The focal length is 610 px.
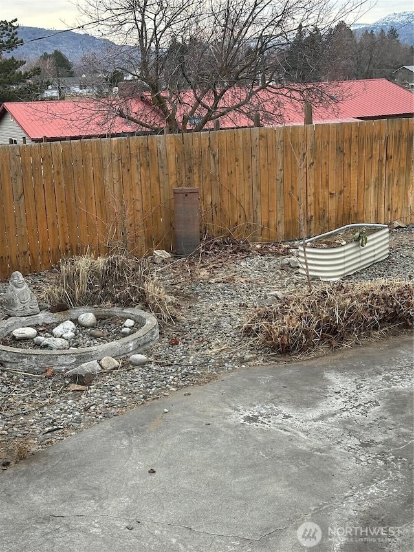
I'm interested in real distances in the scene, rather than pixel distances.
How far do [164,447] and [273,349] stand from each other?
6.04ft

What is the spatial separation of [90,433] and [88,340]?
62.6 inches

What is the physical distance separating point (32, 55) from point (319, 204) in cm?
3010

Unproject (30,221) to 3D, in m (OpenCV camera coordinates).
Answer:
(-2.22, -0.68, 7.67)

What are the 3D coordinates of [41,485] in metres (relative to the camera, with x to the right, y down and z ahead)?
(-0.91, 1.15, 3.38)

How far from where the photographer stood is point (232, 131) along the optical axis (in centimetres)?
873

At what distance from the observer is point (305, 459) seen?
11.7ft

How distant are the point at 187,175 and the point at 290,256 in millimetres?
1840

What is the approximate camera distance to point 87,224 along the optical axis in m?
8.03

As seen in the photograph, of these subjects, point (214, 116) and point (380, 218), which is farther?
point (214, 116)

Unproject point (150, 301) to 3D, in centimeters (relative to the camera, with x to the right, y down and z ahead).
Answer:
(-56, 26, 604)

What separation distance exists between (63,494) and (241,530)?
1.00 m

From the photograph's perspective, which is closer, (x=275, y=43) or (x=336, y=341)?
(x=336, y=341)

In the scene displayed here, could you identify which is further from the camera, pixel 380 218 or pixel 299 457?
pixel 380 218

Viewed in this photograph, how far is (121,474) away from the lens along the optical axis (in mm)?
3459

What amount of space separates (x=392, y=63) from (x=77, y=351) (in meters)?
46.8

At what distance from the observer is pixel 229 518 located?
302cm

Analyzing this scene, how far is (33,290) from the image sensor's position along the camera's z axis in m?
7.05

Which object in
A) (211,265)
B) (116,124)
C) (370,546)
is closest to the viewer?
(370,546)

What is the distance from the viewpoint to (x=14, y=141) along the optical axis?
2811 cm

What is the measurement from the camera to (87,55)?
14117mm

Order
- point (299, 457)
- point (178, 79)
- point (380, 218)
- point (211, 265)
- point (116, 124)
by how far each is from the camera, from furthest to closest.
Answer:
point (116, 124) > point (178, 79) > point (380, 218) > point (211, 265) > point (299, 457)

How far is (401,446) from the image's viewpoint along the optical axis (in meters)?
3.68
